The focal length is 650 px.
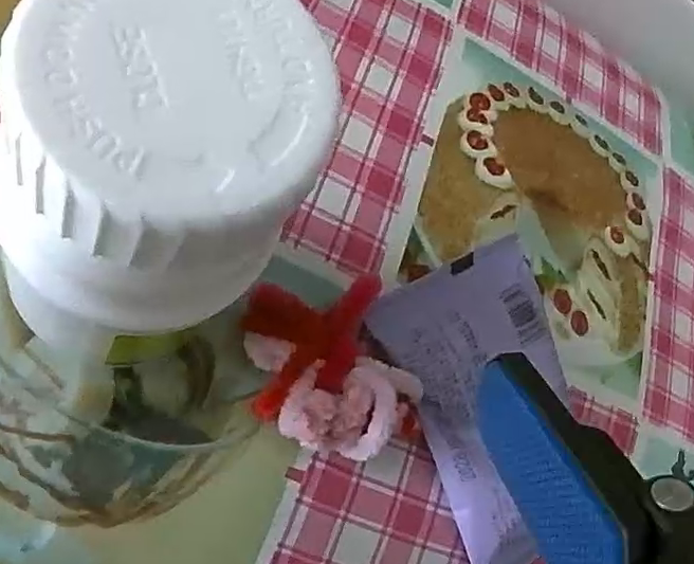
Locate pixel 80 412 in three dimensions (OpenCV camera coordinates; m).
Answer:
(-0.067, 0.035, 0.156)

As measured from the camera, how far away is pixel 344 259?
0.20 m

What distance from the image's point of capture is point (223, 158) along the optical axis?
82 mm

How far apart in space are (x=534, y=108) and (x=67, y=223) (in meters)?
0.22

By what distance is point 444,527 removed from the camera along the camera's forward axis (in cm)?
18.7

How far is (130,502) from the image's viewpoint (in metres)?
0.15

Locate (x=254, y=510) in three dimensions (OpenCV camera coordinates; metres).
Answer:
(-0.023, 0.062, 0.166)

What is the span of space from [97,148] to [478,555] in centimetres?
16.0

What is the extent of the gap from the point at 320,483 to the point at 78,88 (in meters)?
0.13

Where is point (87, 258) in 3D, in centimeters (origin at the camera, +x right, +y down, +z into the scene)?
(-3.7, -0.3, 8.9)

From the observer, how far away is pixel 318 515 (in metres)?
0.17

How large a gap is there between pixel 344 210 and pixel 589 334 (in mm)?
106

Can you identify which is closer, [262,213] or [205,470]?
[262,213]

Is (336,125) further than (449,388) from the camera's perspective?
No

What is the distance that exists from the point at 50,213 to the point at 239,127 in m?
0.03

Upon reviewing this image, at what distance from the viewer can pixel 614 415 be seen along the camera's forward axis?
0.23 m

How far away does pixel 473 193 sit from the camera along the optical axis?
230 mm

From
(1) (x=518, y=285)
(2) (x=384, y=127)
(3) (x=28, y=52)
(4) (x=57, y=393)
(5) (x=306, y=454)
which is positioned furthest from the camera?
(2) (x=384, y=127)

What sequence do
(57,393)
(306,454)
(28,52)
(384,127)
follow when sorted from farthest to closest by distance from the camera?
(384,127) → (306,454) → (57,393) → (28,52)

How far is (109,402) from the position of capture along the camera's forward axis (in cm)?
16.0

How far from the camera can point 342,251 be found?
7.94 inches

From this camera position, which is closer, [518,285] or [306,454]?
[306,454]
